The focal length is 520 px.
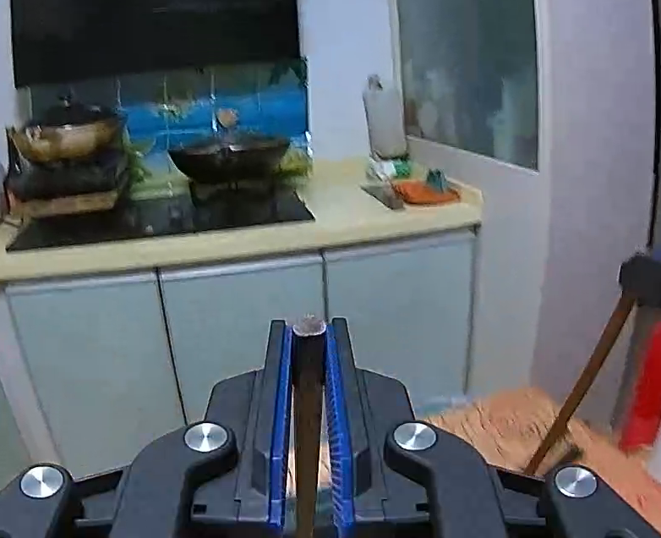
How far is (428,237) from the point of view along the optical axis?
1.212m

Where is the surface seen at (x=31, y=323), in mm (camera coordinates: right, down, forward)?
(-675, 141, 1046)

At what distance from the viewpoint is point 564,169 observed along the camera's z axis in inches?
36.53

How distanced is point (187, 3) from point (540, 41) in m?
0.959

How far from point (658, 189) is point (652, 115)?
4.623 feet

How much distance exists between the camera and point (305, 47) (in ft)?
4.978

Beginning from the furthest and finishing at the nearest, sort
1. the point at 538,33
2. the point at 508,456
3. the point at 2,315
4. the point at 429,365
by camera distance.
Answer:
the point at 429,365 → the point at 2,315 → the point at 538,33 → the point at 508,456

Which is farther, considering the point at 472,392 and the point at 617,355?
the point at 472,392

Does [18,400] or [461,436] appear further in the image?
[18,400]

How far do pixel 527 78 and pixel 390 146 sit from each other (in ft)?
2.236

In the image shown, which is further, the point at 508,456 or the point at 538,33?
the point at 538,33

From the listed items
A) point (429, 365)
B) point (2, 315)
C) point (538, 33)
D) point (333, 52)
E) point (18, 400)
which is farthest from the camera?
point (333, 52)

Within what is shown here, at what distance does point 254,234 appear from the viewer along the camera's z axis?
44.09 inches

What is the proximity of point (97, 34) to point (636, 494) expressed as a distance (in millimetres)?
1551

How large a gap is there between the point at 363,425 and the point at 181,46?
4.769ft

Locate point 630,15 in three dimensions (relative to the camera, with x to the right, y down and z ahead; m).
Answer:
(0.636, -0.500, 0.856)

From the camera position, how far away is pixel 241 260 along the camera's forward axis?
1.127 meters

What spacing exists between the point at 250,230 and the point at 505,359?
67.0cm

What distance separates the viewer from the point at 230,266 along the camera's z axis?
1117 millimetres

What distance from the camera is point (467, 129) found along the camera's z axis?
124.3 centimetres

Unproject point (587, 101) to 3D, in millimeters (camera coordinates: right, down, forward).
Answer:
(506, -312, 892)

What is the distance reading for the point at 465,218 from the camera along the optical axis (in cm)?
121.4

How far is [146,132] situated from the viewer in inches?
58.44
